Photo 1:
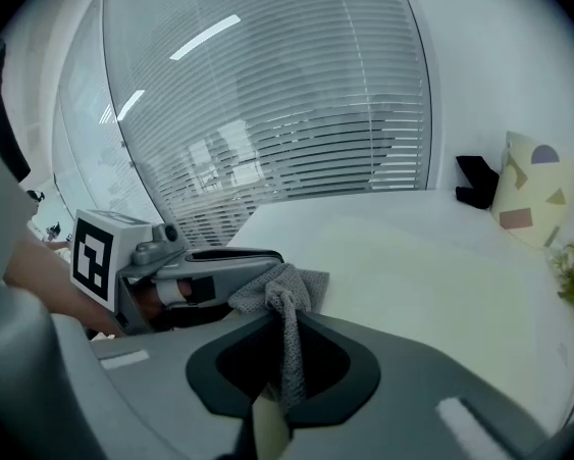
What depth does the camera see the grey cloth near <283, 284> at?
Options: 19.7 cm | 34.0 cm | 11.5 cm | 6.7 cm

11.5 cm

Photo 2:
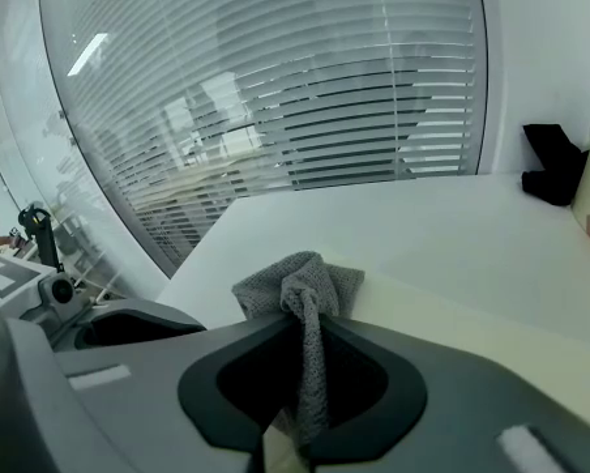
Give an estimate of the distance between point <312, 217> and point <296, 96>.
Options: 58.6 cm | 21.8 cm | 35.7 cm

21.8 cm

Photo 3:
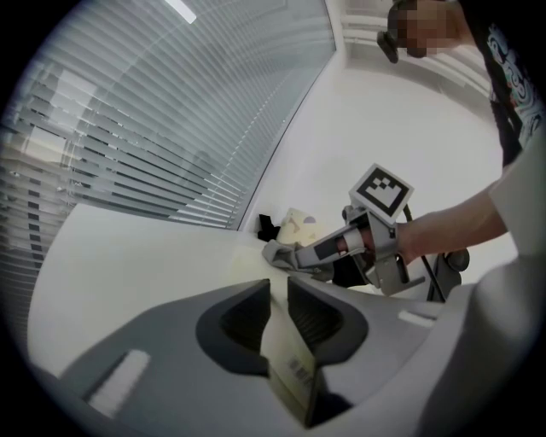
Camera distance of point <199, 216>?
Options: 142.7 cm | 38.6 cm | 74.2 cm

38.6 cm

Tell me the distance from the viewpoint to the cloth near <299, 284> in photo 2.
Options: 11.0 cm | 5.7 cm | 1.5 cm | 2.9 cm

11.0 cm

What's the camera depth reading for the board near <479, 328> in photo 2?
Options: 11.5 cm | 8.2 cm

11.5 cm

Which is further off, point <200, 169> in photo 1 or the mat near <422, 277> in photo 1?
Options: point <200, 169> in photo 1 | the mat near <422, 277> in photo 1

point <200, 169> in photo 1

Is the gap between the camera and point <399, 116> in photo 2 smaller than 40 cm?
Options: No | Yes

Yes

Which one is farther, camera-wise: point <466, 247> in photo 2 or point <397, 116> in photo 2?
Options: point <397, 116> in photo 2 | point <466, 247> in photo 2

point <397, 116> in photo 2

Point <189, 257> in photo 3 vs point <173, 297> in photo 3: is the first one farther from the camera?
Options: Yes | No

Yes

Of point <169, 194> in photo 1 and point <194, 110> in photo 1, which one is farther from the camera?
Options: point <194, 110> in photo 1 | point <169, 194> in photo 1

point <169, 194> in photo 1

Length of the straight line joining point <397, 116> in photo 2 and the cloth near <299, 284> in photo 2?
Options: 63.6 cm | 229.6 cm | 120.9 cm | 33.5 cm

33.5 cm

